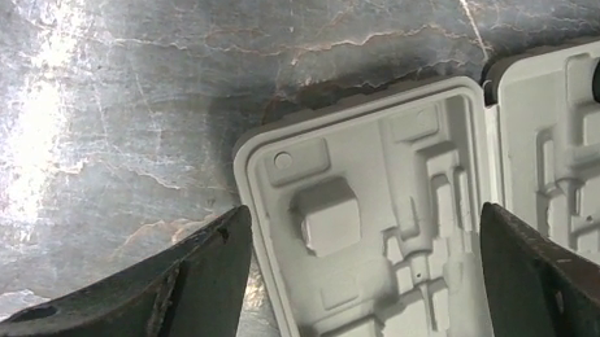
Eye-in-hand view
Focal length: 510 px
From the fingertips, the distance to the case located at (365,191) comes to 11.2 cm.
